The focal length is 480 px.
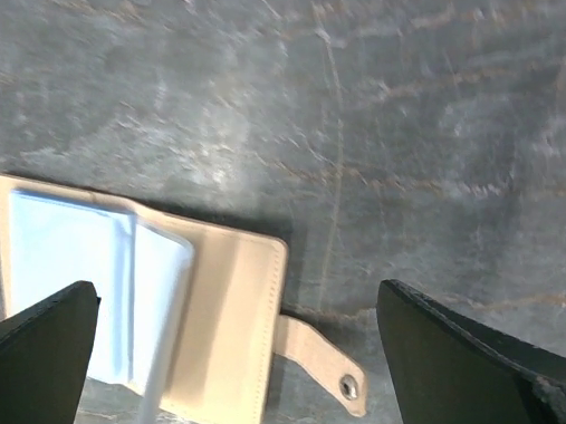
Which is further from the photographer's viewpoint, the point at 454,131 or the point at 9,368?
the point at 454,131

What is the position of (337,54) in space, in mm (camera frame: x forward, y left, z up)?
(188, -20, 60)

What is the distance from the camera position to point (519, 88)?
0.18 m

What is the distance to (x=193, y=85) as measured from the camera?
20.4cm

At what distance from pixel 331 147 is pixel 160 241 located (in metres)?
0.09

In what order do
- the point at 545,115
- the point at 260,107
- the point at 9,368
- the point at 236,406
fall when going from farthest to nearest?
1. the point at 236,406
2. the point at 260,107
3. the point at 545,115
4. the point at 9,368

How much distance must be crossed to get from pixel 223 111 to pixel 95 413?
0.623ft

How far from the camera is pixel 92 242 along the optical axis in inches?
8.89

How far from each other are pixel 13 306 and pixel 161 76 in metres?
0.15

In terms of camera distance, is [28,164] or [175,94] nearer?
[175,94]

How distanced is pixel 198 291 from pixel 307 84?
0.10m

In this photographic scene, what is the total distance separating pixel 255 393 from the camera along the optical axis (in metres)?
0.22

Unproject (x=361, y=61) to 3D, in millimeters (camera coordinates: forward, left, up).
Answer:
(187, -29, 56)

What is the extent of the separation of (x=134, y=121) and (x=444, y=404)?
0.564 feet

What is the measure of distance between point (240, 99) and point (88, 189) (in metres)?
0.09

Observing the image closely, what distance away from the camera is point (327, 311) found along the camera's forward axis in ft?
0.70

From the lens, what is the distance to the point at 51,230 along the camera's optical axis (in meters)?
0.23

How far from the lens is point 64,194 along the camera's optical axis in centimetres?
23.3

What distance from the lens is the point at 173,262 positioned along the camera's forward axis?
8.46 inches

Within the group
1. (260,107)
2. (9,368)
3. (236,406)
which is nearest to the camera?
(9,368)

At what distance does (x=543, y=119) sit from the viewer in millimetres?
177

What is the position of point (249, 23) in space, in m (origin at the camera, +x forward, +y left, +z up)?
(0.193, 0.014, 0.074)

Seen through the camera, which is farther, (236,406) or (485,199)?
(236,406)
